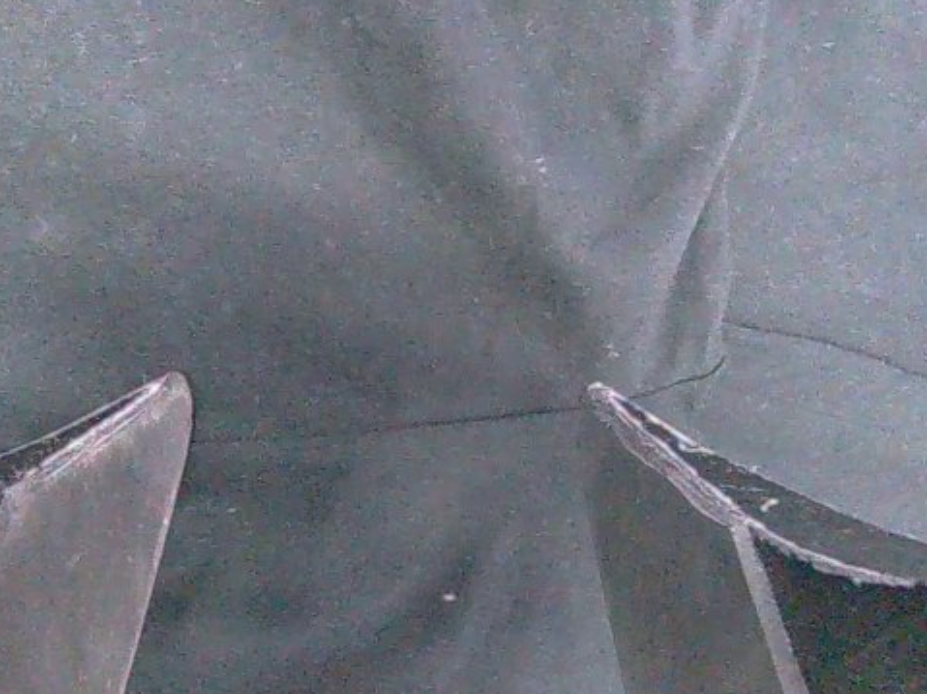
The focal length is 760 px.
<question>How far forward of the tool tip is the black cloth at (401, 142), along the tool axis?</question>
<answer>around 4.8 cm</answer>
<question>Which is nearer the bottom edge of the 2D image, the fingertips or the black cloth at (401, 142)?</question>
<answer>the fingertips</answer>
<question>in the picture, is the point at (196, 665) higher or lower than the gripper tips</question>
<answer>lower</answer>
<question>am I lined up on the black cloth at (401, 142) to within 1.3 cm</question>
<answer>no</answer>
